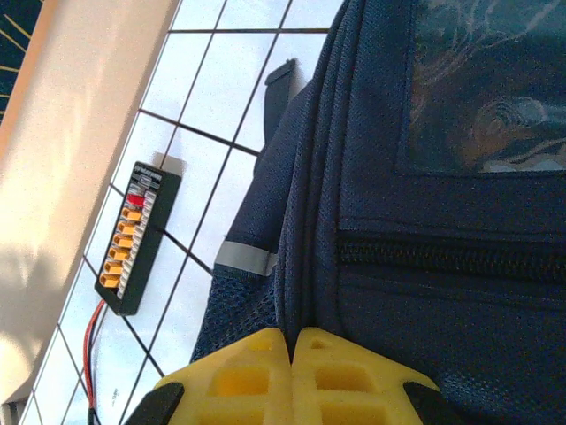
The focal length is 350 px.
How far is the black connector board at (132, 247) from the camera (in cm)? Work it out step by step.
Physical span ≈ 14.2 cm
Endpoints: (112, 310), (158, 169)
Span in the image = √((158 - 112)² + (310 - 169)²) = 148 px
Distance from the camera = focal length × physical span / span in the image = 350 × 14.2 / 148 = 33.6 cm
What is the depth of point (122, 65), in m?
0.477
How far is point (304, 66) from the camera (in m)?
0.257
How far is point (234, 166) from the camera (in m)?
0.286
